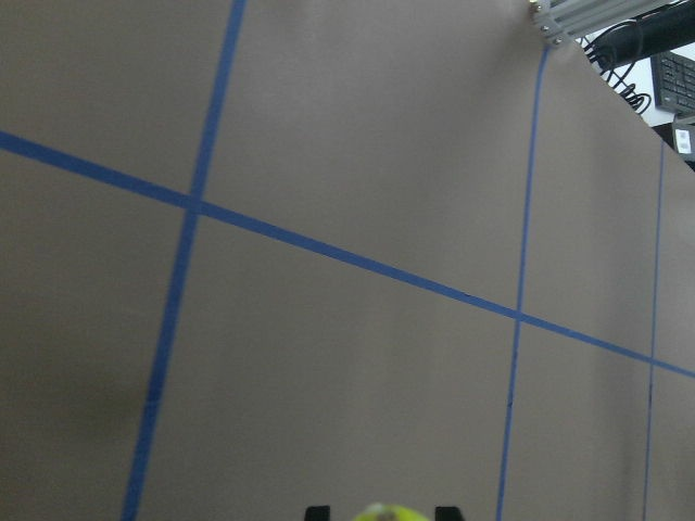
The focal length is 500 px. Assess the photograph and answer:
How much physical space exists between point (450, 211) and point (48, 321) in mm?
372

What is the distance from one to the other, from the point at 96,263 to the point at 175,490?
0.157 meters

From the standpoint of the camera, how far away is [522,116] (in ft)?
2.017

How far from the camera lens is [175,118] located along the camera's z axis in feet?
1.132

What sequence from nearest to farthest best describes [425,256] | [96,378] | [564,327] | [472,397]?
1. [96,378]
2. [425,256]
3. [472,397]
4. [564,327]

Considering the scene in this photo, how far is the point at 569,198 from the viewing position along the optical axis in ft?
2.223

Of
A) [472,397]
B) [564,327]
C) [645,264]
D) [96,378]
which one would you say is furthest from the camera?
[645,264]

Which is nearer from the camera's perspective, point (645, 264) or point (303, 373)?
point (303, 373)

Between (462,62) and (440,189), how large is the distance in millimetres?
149

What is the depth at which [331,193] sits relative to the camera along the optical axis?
16.79 inches

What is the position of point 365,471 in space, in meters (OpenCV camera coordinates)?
(0.015, 0.180, 0.434)

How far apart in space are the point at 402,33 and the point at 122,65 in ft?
0.902

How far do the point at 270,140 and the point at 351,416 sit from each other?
0.776ft

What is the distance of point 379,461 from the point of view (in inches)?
17.50

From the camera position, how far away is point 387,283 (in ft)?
1.512

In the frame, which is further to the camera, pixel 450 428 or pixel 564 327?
pixel 564 327

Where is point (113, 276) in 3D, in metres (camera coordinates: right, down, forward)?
(-0.147, 0.008, 0.315)

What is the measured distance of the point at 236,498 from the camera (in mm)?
359

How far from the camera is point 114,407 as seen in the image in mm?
312

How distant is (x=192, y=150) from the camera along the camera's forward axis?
35.2 cm

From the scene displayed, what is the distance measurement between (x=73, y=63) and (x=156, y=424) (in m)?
0.232

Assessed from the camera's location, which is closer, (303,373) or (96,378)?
(96,378)

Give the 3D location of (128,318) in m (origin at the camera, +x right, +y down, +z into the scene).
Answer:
(-0.139, 0.035, 0.320)
